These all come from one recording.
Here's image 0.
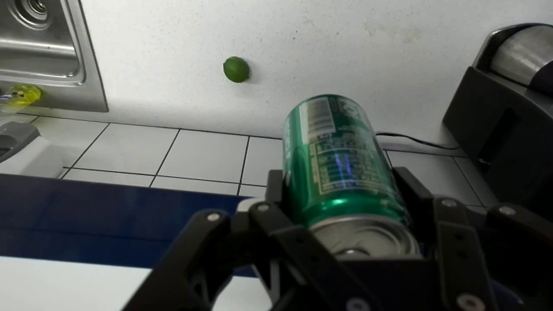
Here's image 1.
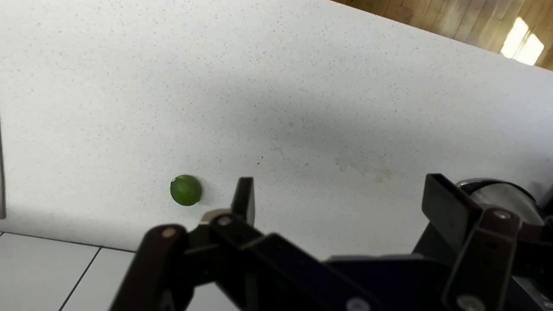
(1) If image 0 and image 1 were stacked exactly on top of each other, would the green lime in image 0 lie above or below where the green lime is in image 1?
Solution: above
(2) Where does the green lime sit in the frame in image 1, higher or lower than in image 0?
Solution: lower
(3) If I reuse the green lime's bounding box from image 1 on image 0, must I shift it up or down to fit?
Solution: up
